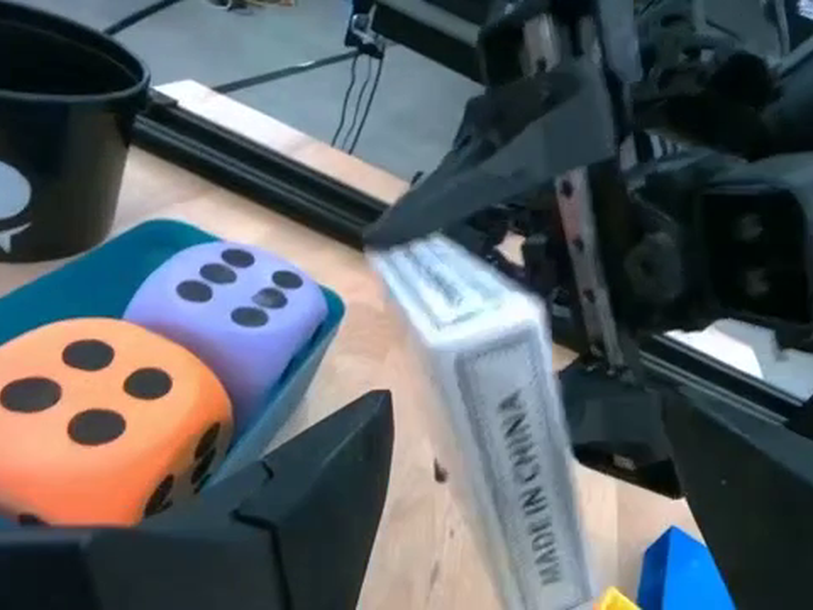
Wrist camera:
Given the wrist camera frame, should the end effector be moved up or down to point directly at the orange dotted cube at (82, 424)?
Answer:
Down
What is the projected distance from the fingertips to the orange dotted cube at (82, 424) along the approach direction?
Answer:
6.7 cm
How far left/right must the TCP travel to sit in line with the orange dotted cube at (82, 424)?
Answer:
14.7 cm left
